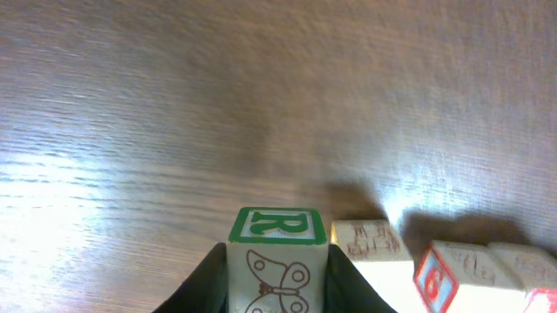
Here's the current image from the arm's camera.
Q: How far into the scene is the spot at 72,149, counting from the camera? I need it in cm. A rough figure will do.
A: 14 centimetres
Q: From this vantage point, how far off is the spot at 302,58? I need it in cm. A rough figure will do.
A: 12 centimetres
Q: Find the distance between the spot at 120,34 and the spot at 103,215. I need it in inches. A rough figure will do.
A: 4 inches
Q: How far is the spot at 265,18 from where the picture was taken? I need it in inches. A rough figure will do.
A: 4 inches
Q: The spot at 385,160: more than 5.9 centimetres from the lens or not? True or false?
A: True
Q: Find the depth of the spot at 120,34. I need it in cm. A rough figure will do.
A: 12 centimetres
